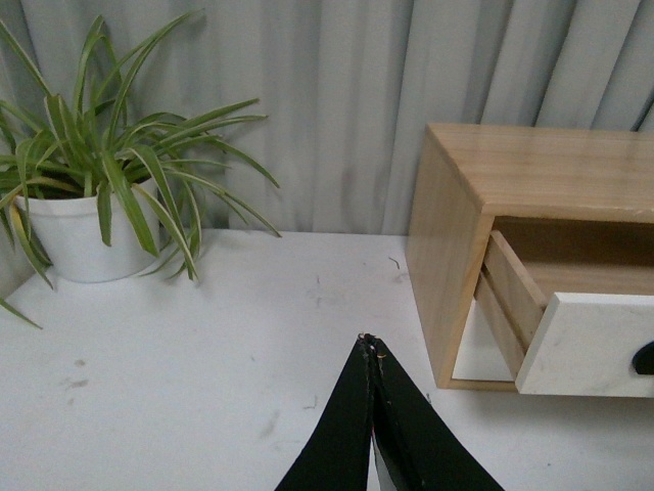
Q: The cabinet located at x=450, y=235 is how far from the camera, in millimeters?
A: 398
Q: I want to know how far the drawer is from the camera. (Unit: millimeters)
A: 239
